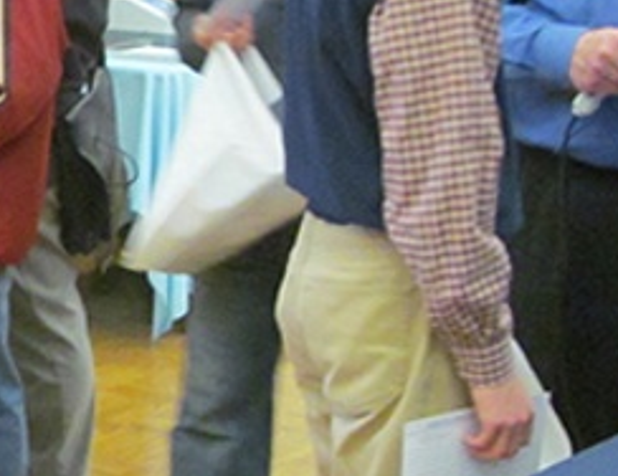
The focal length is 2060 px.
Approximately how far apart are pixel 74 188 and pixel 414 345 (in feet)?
5.19

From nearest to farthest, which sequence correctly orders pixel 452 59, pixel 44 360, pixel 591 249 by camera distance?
pixel 452 59, pixel 591 249, pixel 44 360

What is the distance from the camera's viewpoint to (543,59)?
2.72 meters

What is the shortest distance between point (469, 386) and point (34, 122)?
134 centimetres

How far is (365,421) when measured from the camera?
2.28 m

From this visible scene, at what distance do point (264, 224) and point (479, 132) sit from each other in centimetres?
60

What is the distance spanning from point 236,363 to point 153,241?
469 millimetres

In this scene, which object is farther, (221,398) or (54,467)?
(54,467)

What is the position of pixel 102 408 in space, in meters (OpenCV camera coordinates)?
(-0.50, 0.41, 4.97)

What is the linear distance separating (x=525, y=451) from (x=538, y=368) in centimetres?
61

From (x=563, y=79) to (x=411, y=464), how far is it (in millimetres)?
695

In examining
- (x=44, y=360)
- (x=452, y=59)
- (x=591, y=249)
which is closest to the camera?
(x=452, y=59)

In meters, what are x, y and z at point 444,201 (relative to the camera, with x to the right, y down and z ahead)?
(0.14, -0.04, 2.11)

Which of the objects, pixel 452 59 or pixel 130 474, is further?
pixel 130 474

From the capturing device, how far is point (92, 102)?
3703 mm

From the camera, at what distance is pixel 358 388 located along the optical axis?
2270 millimetres

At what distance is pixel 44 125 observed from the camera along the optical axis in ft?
11.1

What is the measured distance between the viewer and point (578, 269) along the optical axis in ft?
9.17

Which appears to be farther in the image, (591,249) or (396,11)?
(591,249)

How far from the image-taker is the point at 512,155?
7.65 feet

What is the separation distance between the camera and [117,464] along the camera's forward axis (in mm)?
4506

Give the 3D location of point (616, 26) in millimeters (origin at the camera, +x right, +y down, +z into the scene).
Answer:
(407, -281, 2749)

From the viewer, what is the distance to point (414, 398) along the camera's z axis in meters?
2.24
